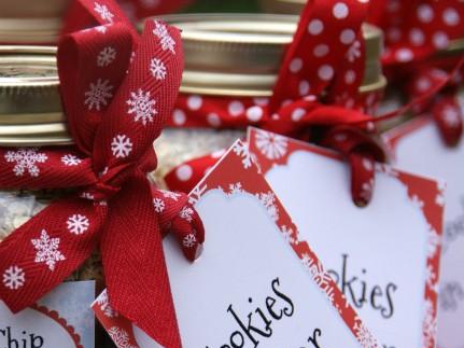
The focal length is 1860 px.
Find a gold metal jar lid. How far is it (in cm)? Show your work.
Pixel: (249, 53)
Endpoints: (184, 49), (378, 57)
Apparent size = √((378 - 184)² + (57 - 49)²) = 194 px
Physical size ≈ 5.9 cm
Distance from the camera = focal length · physical size / apparent size = 1860 · 5.9 / 194 = 56.6 cm
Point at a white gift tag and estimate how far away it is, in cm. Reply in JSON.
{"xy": [253, 347], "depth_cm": 51.0}
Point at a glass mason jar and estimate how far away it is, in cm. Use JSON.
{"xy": [199, 137], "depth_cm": 57.5}
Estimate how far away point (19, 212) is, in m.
0.486
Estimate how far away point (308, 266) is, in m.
0.519
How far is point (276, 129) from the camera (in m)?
0.570
